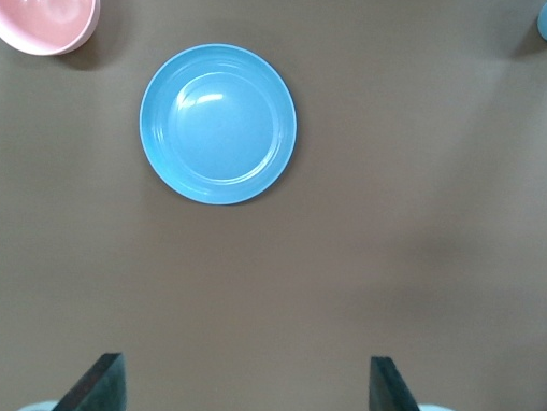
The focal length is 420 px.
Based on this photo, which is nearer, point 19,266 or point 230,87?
point 230,87

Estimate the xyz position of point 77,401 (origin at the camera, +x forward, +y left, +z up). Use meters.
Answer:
(0.116, 0.055, -0.055)

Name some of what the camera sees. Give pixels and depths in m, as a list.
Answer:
- blue plate (219, 125): 0.545 m
- pink bowl (39, 0): 0.525 m

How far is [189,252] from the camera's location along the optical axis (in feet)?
1.89

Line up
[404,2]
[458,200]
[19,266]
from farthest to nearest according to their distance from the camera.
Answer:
[19,266] > [458,200] > [404,2]

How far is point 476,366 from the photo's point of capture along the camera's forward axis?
58.8cm

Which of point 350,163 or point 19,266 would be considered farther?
point 19,266

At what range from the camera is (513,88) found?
0.53 meters

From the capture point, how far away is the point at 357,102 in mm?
540

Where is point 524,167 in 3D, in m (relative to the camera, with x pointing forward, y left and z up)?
(0.543, -0.333, 0.051)

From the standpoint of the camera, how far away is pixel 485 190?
550mm

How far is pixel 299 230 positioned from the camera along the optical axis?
56.7cm

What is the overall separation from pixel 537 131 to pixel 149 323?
589 millimetres

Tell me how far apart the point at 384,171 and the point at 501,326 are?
0.920 ft

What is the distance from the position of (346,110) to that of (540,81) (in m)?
0.25

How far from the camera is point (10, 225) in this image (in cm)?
58.1

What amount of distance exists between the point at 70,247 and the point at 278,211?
0.30 metres

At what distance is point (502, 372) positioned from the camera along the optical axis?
58.8 centimetres
